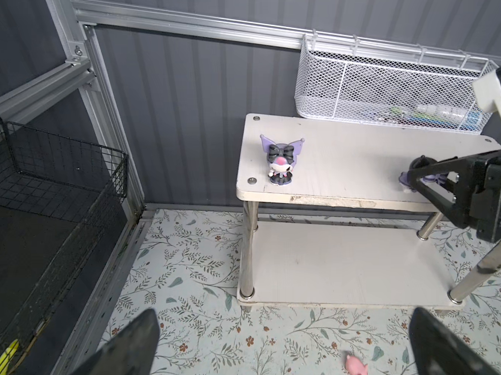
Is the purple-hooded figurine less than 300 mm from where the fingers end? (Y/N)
Y
